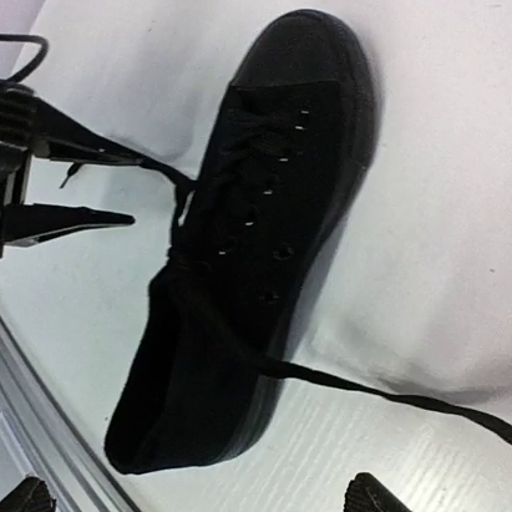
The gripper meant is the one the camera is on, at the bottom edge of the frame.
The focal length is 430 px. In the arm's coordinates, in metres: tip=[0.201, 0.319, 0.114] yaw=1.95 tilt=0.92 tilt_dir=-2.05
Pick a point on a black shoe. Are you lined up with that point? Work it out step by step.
Black shoe: at (289, 151)
Spot straight below the gripper: (369, 427)
Error right in the picture ~ -0.012 m
Error up in the picture ~ 0.121 m
Picture right, in the arm's axes = (cos(yaw), sin(yaw)) = (cos(1.95), sin(1.95)) = (-0.370, 0.929)
Picture up, in the arm's axes = (-sin(yaw), cos(yaw)) = (-0.929, -0.370)
Move = error right * picture right + error up * picture up = -0.012 * (-0.370, 0.929) + 0.121 * (-0.929, -0.370) = (-0.108, -0.056) m
Goal = tip + move = (0.201, 0.319) + (-0.108, -0.056) = (0.093, 0.263) m
Distance to move = sqrt((-0.108)**2 + (-0.056)**2) = 0.122 m
Lined up (within 0.02 m)? 0.122 >= 0.02, so no
